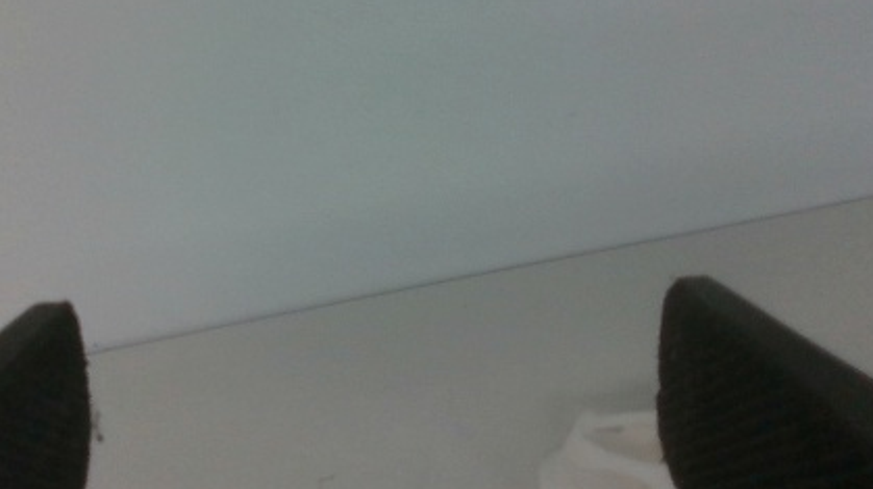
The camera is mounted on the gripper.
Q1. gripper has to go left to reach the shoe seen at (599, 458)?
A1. no

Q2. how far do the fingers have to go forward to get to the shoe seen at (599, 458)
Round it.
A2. 0.27 meters

